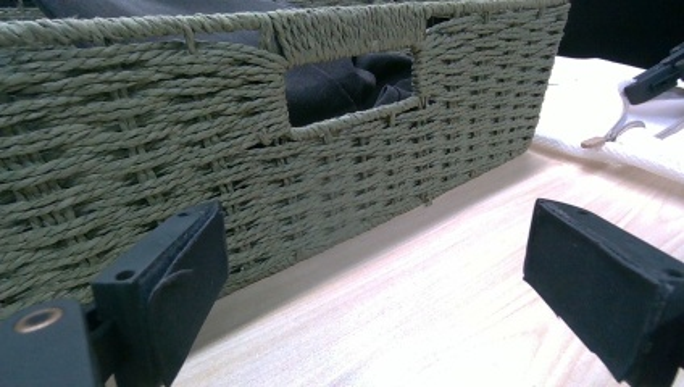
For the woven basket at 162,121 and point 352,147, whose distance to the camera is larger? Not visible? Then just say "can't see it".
point 352,147
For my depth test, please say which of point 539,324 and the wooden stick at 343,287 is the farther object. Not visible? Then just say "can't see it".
can't see it
